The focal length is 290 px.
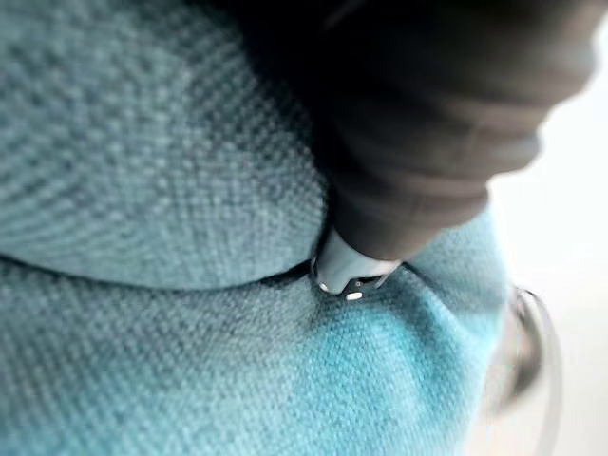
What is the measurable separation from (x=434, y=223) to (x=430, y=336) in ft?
0.160

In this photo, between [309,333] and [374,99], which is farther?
[309,333]

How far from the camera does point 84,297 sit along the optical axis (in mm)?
60

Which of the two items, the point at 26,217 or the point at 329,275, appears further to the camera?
the point at 329,275

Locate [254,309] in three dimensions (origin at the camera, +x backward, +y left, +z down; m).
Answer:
(-0.077, 0.016, 0.020)

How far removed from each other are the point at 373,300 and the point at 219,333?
50mm

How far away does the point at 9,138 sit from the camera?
41 millimetres

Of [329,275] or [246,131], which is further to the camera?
[329,275]

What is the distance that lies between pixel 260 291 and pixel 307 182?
3.3 centimetres

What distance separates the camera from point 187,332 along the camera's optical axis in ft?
0.222

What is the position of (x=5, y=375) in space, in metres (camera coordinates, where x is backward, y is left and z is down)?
(-0.051, 0.056, 0.025)

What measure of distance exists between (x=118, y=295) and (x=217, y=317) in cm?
2.2

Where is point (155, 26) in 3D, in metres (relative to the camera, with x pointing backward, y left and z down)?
(-0.044, 0.024, -0.032)

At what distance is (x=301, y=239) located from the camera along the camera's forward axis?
0.071 metres

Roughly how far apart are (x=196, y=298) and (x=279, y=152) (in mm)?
41

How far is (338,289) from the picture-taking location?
0.276 ft

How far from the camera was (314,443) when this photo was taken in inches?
3.03

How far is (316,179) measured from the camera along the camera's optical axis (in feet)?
0.216

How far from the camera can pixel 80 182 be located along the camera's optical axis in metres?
0.047

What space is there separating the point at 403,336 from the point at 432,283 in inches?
0.78

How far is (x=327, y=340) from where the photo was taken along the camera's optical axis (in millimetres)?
88
